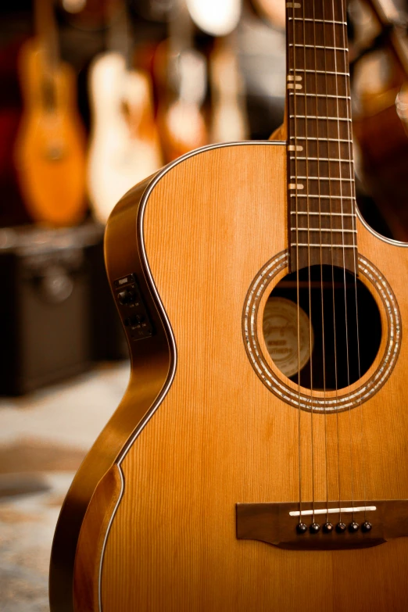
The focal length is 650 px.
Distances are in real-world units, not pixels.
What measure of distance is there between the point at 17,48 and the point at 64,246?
1013 mm

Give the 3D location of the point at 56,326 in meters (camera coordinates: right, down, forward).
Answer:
(-0.66, 0.09, 2.91)

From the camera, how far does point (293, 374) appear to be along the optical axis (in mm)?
957

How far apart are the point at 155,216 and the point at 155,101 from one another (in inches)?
116

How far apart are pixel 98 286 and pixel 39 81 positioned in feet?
3.40

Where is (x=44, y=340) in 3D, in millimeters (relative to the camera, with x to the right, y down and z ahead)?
(-690, 148, 2795)

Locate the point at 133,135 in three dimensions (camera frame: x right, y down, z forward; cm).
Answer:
(-35, -85, 323)

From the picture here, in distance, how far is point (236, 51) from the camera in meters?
3.46

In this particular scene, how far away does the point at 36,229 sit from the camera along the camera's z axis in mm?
3014

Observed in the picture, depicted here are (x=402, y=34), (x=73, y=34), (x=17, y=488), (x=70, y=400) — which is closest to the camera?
(x=17, y=488)

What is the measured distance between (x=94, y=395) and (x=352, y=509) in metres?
2.00

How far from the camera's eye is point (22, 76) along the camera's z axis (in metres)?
3.04

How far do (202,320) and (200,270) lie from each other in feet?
0.20

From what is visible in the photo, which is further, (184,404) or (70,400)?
(70,400)

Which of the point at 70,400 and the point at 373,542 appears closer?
the point at 373,542

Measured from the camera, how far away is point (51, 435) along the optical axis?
2.10 metres

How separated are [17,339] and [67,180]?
85 centimetres

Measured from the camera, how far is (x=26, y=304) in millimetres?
2691

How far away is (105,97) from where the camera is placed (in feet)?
10.6

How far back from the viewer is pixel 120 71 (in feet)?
10.6

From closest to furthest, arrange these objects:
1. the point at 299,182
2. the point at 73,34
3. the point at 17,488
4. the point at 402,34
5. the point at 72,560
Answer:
the point at 72,560, the point at 299,182, the point at 17,488, the point at 402,34, the point at 73,34

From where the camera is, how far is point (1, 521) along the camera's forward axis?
129 centimetres

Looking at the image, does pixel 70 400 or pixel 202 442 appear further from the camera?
pixel 70 400
